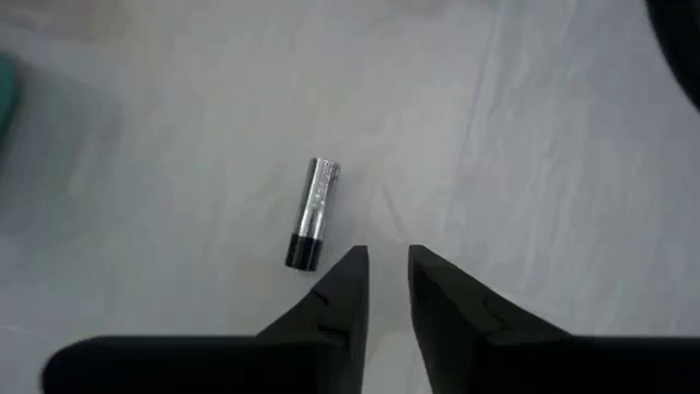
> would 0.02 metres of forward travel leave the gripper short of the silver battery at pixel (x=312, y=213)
yes
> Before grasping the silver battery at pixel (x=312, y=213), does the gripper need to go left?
yes
